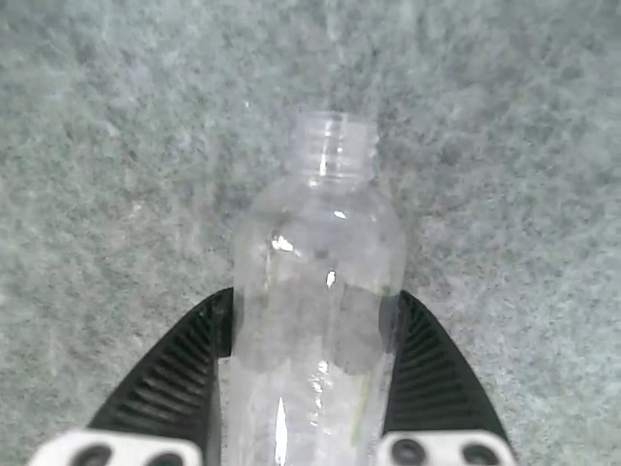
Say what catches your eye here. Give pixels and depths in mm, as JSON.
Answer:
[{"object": "uncapped bottle", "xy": [320, 282], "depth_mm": 123}]

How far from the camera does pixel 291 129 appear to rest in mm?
116

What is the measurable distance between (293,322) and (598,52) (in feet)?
0.350

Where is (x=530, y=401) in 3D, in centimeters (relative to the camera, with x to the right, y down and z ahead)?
(7.4, 5.9, 15.5)

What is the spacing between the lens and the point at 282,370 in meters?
0.132

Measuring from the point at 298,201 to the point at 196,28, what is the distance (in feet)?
0.161

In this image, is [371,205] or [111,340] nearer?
[371,205]

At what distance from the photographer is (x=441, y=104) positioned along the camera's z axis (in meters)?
0.114

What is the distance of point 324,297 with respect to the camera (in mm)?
124

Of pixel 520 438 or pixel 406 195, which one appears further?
pixel 520 438

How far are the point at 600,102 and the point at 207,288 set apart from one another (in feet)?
0.399

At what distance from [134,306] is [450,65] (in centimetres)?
11.5

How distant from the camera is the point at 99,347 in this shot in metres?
0.144

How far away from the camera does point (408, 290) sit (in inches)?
5.27

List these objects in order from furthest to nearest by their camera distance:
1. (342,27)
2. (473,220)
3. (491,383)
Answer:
(491,383), (473,220), (342,27)

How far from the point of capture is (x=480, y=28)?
0.352 ft

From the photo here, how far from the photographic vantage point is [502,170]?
0.121 m

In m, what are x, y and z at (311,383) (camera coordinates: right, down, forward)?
(-0.002, 0.046, 0.134)
